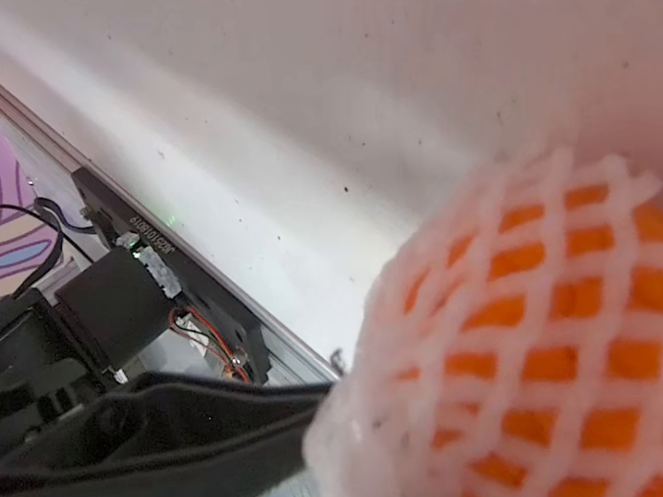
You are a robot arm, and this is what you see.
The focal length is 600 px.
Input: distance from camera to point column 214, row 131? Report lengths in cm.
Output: 24.9 centimetres.
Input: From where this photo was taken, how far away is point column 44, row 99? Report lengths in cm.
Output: 42.9 centimetres.
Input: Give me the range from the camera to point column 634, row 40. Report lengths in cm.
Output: 9.7 centimetres.
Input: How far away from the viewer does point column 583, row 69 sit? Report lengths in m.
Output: 0.107 metres.
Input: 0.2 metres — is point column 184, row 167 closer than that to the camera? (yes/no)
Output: No.
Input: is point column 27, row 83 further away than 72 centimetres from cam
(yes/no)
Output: No.
